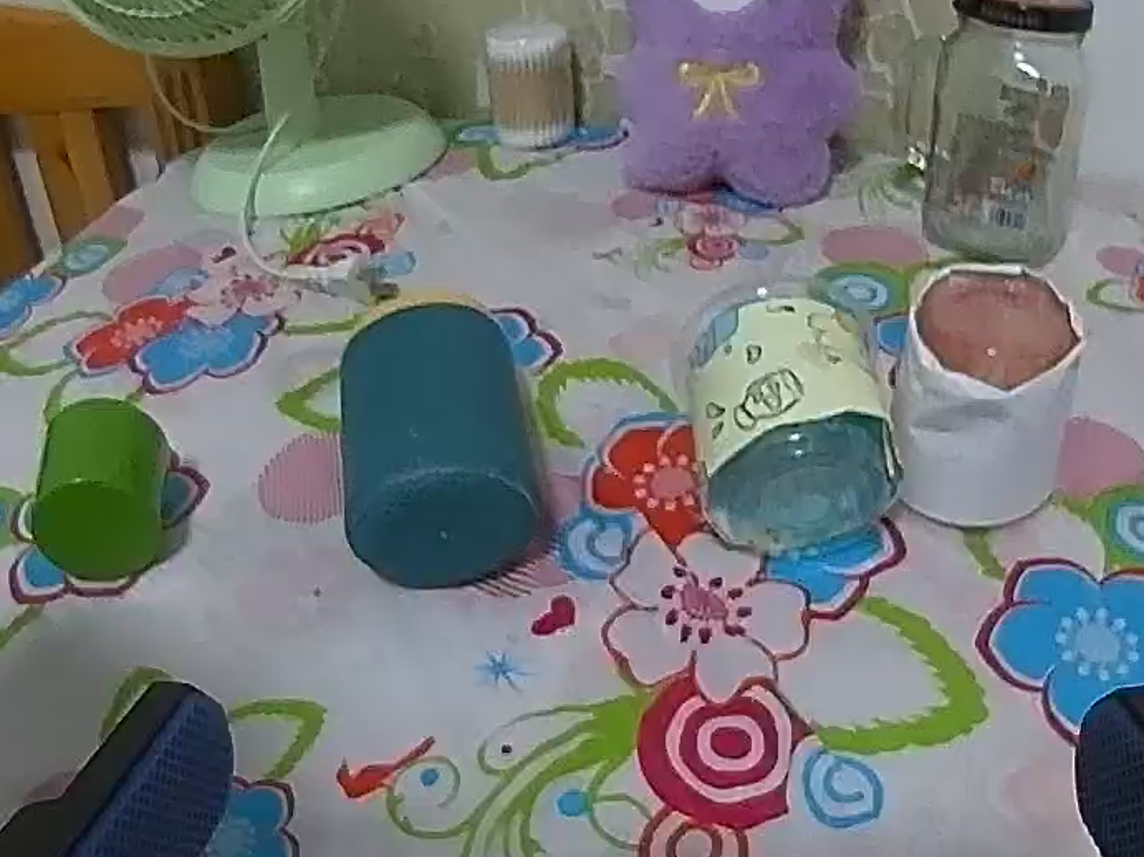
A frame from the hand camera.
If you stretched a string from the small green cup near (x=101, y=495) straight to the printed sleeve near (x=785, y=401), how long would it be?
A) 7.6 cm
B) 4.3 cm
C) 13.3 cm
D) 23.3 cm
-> D
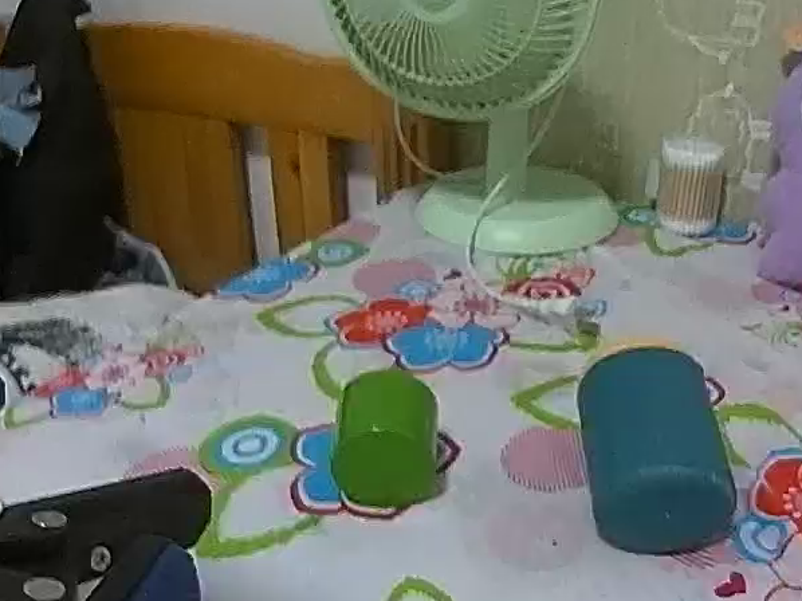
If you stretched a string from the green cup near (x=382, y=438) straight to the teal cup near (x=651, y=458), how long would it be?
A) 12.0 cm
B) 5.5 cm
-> A
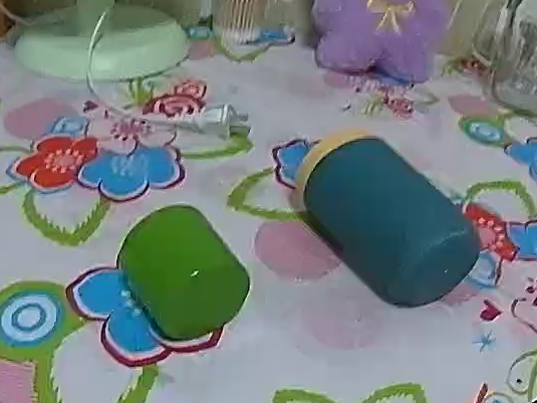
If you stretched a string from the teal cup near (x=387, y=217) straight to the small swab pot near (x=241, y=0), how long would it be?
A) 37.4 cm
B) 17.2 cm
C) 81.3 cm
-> A
